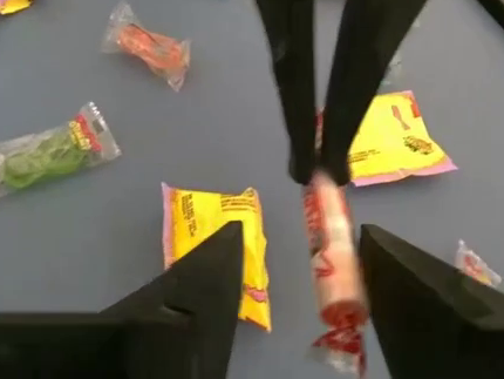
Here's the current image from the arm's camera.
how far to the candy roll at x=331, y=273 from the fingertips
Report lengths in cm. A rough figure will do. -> Estimated at 2 cm.
